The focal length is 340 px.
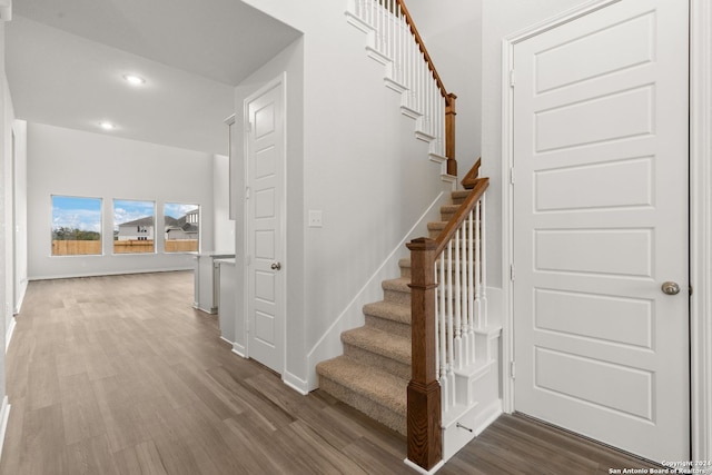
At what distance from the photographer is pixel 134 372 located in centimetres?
282

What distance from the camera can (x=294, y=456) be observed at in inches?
70.0

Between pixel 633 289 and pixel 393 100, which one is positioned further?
pixel 393 100

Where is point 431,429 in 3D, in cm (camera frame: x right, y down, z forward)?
(37, 95, 167)

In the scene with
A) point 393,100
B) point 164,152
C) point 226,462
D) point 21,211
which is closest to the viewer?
point 226,462

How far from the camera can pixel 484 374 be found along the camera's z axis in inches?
80.7

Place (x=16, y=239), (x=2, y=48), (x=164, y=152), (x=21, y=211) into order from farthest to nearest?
1. (x=164, y=152)
2. (x=21, y=211)
3. (x=16, y=239)
4. (x=2, y=48)

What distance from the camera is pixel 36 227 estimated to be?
26.2ft

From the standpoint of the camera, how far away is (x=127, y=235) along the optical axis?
9352 mm

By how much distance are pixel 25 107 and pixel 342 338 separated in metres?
5.74

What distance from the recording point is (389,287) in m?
2.97

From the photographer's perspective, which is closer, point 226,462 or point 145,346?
point 226,462

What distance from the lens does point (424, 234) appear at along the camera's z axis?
355cm

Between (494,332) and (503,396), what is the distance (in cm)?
45

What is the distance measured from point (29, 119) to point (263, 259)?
5.40 meters

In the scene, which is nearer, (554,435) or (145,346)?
(554,435)

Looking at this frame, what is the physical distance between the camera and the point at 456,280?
6.58 ft

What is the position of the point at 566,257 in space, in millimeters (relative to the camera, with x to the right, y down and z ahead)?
(1247, 118, 1996)

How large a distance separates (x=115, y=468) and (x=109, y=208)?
9200mm

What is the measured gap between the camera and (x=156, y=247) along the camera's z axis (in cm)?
973

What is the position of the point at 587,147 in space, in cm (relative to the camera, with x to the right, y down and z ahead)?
(132, -51, 192)

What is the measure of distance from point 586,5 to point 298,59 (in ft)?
6.03

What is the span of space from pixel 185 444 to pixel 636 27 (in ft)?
10.8
